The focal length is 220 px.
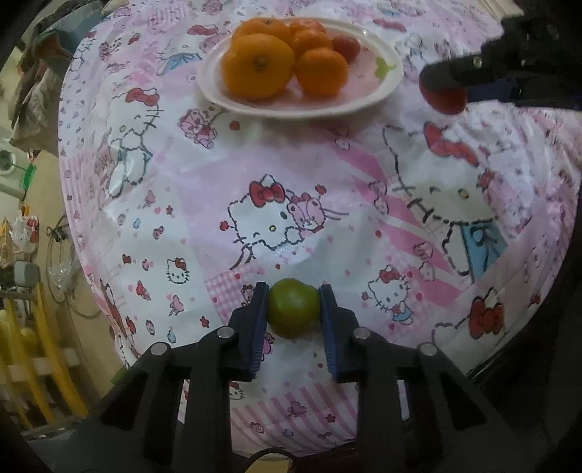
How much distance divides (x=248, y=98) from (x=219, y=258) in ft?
0.426

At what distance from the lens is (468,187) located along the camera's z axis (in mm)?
133

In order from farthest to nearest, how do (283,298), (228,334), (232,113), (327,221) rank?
1. (232,113)
2. (327,221)
3. (283,298)
4. (228,334)

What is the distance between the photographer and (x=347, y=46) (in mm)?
163

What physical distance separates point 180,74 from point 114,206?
0.521 feet

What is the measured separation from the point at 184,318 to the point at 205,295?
0.071 ft

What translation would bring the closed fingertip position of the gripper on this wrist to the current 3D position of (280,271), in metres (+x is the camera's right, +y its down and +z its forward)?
(-0.007, -0.012, 0.004)

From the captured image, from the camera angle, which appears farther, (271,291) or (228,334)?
(271,291)

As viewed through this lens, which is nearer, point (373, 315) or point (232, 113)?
point (373, 315)

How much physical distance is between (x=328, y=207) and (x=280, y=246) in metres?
0.041

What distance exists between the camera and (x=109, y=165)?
0.147 metres

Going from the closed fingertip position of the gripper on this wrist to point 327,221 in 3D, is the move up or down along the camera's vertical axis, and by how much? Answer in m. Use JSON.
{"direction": "up", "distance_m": 0.043}

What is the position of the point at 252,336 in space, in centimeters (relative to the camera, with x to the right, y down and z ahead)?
(-1.5, 4.0, 8.0)

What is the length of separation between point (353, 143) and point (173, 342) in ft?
0.627

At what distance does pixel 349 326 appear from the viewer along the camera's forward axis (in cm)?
8.4

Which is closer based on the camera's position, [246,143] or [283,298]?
[283,298]

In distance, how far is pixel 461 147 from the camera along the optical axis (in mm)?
146

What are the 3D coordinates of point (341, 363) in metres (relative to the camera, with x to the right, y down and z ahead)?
(0.017, 0.044, 0.066)

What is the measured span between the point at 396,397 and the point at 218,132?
0.196 meters

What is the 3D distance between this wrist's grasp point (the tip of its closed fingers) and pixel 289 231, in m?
0.038

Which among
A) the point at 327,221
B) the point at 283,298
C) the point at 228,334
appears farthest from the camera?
the point at 327,221

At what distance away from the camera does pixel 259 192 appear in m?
0.150

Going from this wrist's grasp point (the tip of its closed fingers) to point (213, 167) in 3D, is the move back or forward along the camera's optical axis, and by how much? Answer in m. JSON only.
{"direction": "forward", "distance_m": 0.024}

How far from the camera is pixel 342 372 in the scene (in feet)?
0.206

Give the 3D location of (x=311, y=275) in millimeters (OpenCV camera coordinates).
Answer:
(12, 26, 134)

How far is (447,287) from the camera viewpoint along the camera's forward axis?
0.380 feet

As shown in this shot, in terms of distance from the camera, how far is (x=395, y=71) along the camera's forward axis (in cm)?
14.7
